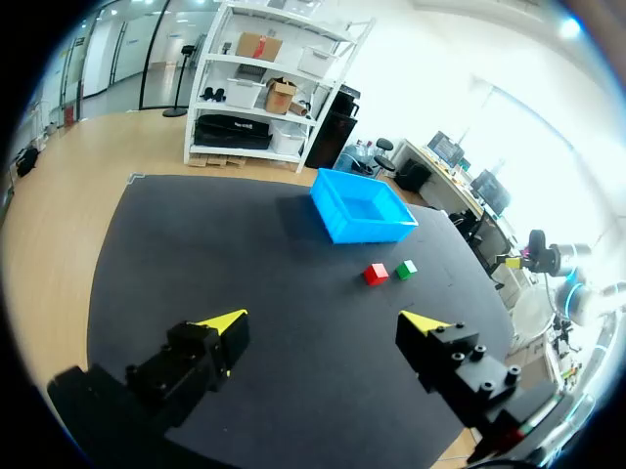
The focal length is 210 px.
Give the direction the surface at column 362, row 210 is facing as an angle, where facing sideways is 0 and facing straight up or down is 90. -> 89°
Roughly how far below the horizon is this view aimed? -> 42°
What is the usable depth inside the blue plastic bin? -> 2.6 inches
